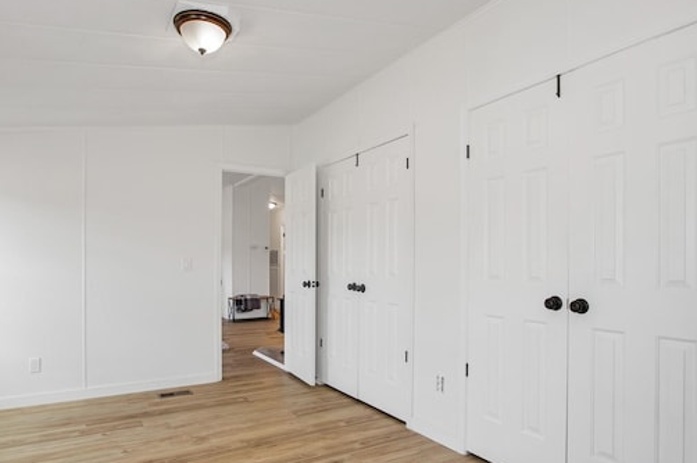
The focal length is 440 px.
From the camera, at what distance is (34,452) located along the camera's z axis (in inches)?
104

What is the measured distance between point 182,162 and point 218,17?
2.22 metres

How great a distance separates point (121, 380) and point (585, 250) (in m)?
3.84

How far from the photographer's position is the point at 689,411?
5.84 ft

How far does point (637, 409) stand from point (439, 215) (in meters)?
1.48

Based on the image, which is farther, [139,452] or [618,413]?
[139,452]

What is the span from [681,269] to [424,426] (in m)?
1.84

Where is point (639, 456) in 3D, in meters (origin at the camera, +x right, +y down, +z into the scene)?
(1.23, 0.96, 1.92)

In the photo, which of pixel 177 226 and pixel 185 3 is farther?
pixel 177 226

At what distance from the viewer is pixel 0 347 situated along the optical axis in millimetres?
3465

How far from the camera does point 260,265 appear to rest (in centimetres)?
879

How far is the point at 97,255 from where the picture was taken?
12.6 feet

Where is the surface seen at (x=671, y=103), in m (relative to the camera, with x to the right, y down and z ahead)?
(1.28, -0.51, 1.89)

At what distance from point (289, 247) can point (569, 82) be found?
3.12 m

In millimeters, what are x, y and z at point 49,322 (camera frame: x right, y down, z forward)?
(-2591, 788, 3642)

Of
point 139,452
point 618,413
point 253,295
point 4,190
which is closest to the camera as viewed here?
point 618,413

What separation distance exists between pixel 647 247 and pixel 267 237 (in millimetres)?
7539

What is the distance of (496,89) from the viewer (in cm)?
262

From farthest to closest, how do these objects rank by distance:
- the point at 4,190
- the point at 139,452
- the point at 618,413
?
the point at 4,190 → the point at 139,452 → the point at 618,413

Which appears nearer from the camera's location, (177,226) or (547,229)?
(547,229)

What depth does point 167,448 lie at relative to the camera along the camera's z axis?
8.98ft

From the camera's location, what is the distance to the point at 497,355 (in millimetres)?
2544

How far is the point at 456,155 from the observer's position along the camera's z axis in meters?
2.85
